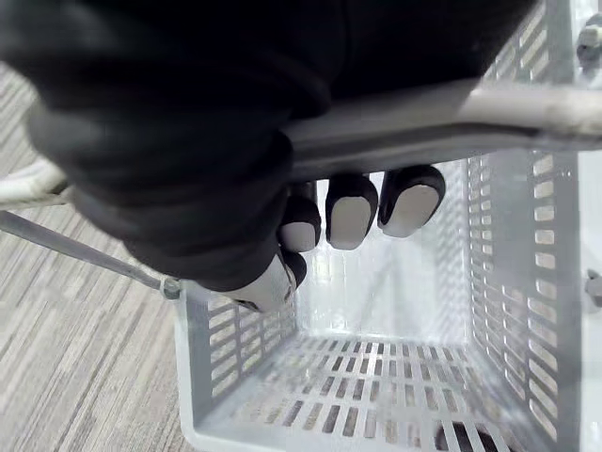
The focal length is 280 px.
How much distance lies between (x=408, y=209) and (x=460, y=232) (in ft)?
0.94

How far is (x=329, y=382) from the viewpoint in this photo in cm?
26.9

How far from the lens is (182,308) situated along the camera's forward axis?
0.21 m

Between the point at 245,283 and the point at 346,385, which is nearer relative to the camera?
the point at 245,283

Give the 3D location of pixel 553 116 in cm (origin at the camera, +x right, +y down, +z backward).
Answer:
(5.7, -2.7, -6.2)

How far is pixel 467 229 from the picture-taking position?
0.33m

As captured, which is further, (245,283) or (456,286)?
(456,286)

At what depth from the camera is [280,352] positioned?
0.33 m

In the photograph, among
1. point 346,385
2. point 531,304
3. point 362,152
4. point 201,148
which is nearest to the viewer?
point 201,148

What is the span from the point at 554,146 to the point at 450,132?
1.02 inches

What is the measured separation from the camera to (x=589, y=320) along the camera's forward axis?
0.13m

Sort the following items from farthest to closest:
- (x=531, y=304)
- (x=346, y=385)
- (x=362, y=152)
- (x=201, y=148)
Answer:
1. (x=346, y=385)
2. (x=531, y=304)
3. (x=362, y=152)
4. (x=201, y=148)

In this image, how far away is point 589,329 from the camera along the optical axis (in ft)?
0.43

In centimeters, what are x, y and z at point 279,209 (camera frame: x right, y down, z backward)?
(-0.3, -0.7, -7.3)

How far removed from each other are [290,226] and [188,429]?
203mm

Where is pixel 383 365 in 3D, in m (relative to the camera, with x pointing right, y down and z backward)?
(0.092, 0.132, -0.292)

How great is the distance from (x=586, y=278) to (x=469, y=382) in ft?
0.56

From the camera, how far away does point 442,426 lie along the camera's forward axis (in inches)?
8.16

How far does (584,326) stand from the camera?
13.2 centimetres

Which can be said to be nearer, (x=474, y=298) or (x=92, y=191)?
(x=92, y=191)

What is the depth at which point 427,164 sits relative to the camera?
82 millimetres

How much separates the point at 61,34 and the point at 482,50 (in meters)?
0.07

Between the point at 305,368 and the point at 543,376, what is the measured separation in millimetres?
195
